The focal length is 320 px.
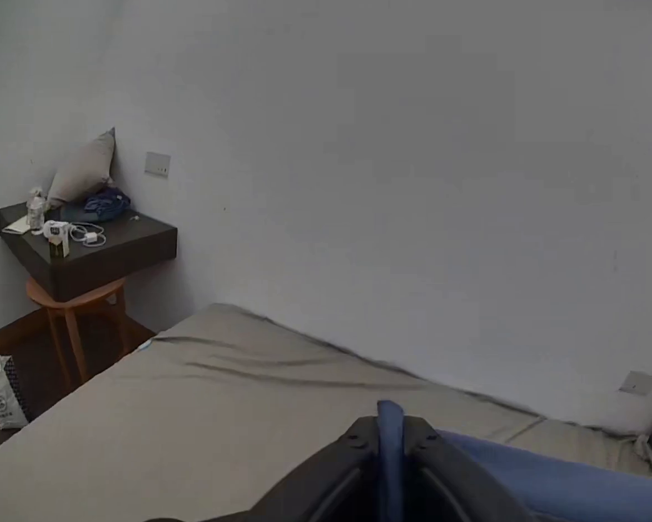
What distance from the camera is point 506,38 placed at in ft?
2.29

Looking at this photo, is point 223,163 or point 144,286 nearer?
point 223,163

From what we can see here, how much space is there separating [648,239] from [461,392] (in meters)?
0.86

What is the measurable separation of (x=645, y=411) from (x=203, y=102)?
7.271ft

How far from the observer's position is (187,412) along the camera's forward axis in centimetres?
72.8

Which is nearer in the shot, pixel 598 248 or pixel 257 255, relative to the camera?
pixel 598 248

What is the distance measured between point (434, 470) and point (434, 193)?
92.0 centimetres

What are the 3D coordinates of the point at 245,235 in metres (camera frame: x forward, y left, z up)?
(1.194, 0.310, 0.097)

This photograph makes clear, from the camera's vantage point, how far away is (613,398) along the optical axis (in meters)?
0.77

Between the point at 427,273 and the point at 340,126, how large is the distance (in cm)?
55.1

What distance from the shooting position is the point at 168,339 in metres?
0.98

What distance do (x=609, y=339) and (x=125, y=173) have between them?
7.317 feet

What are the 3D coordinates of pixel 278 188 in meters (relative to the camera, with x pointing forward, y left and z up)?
(1.095, 0.170, 0.254)

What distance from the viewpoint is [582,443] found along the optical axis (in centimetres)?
74.4

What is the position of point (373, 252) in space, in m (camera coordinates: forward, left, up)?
(1.014, -0.154, 0.028)

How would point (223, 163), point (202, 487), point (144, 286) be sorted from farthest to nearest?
1. point (144, 286)
2. point (223, 163)
3. point (202, 487)

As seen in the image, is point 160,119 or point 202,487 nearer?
point 202,487

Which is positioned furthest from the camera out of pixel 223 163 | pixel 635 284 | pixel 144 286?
pixel 144 286

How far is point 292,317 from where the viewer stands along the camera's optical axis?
119.7 cm

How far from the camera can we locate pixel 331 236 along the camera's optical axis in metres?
1.06

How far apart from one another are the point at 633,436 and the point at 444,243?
1211 millimetres

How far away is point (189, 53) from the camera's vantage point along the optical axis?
3.690 ft

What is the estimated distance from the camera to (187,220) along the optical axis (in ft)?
4.25
